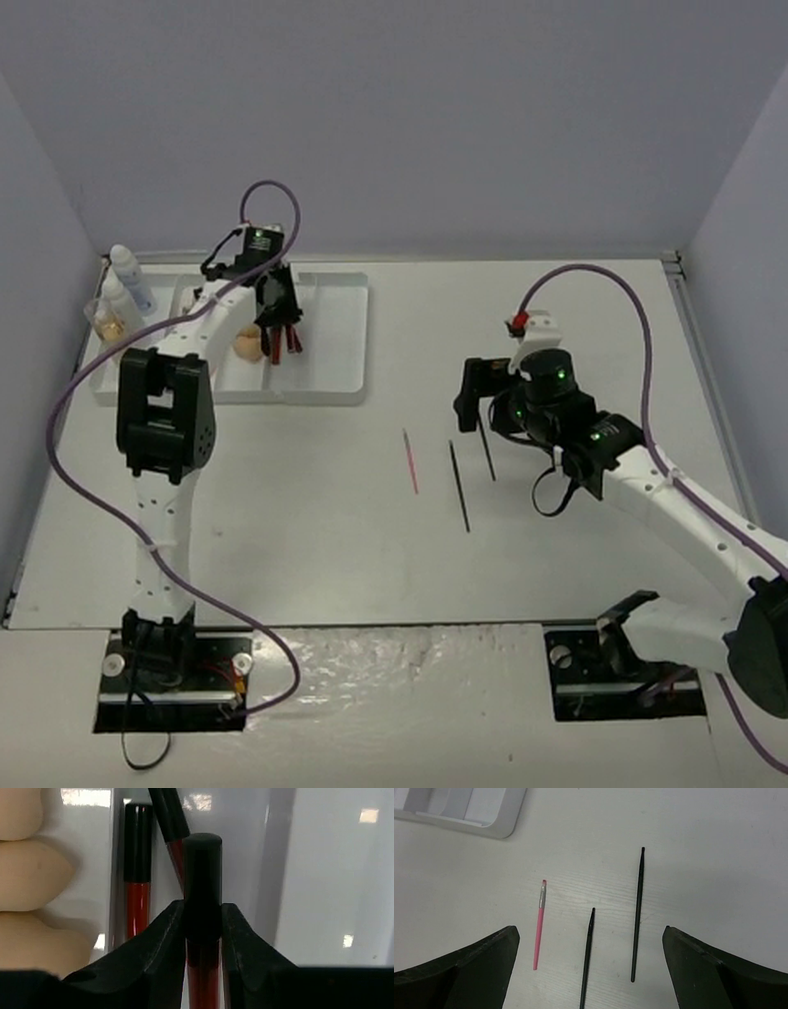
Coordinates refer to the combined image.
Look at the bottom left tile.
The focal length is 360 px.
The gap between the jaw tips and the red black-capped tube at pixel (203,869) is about 3.2 centimetres.
